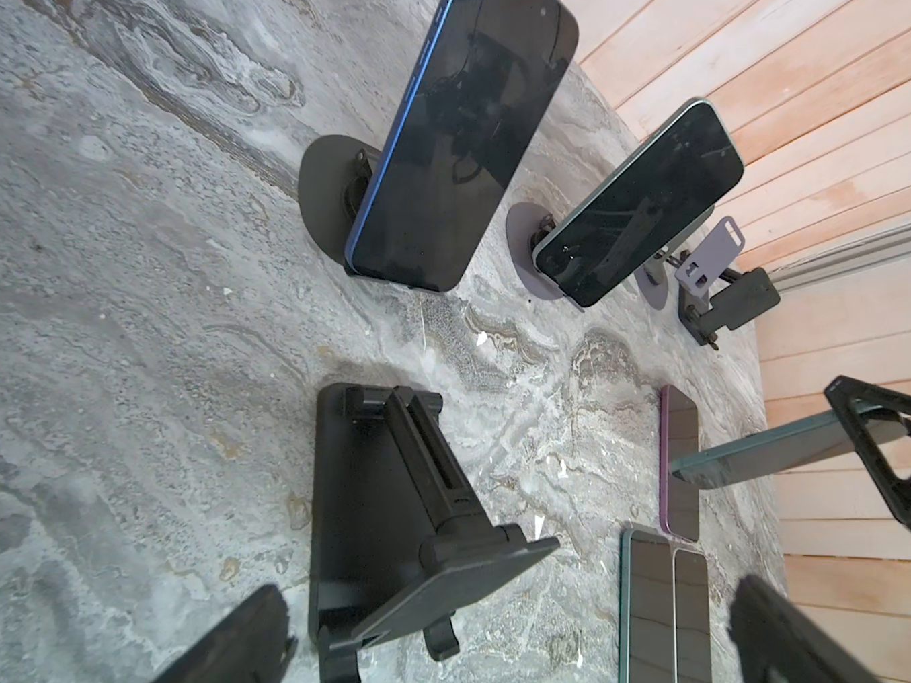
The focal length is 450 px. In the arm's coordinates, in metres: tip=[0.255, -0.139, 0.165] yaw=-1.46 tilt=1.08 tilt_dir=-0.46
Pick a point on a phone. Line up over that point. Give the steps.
Phone: pixel (501, 41)
Spot straight below the gripper: (263, 566)
Gap right in the image ≈ 0.019 m
Gap up in the image ≈ 0.196 m
Image right, in the arm's axes = (cos(yaw), sin(yaw)) = (cos(-1.46), sin(-1.46)) = (0.111, -0.994)
Image up, in the arm's axes = (-sin(yaw), cos(yaw)) = (0.994, 0.111)
Move = gap right × image right + gap up × image up = 0.019 × (0.111, -0.994) + 0.196 × (0.994, 0.111) = (0.197, 0.003) m
Target = tip + move = (0.255, -0.139) + (0.197, 0.003) = (0.452, -0.136) m
Distance to move = √(0.197² + 0.003²) = 0.197 m
Already lined up (within 0.02 m)? 0.197 ≥ 0.02, so no
